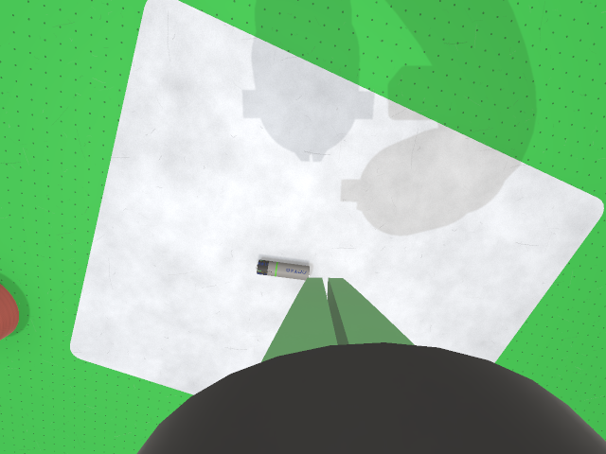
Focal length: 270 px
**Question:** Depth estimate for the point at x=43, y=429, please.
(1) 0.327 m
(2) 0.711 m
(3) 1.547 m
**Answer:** 1

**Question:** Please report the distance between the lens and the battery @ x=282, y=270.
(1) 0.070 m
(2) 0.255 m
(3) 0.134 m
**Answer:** 2

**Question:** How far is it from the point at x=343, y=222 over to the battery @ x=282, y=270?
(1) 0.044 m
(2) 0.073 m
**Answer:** 2

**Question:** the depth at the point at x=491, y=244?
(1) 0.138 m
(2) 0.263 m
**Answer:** 2

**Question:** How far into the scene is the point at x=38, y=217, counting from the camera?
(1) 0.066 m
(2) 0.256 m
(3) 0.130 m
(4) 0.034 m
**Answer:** 2

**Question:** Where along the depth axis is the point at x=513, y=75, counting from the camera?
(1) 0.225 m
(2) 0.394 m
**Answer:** 1

